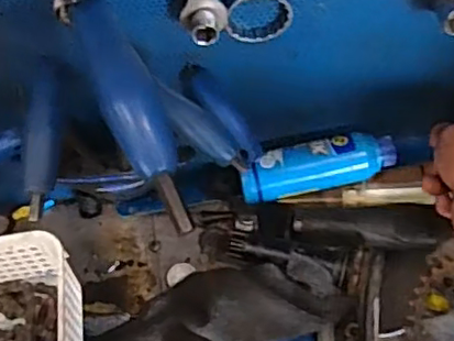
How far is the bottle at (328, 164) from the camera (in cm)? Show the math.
Endpoints: (240, 183), (396, 149)
Actual size ≈ 15.6 cm
Size in pixels = √((396 - 240)² + (183 - 149)²) = 160 px
Focal length ≈ 660 px
Distance from the camera = focal length × actual size / size in pixels = 660 × 15.6 / 160 = 64.3 cm
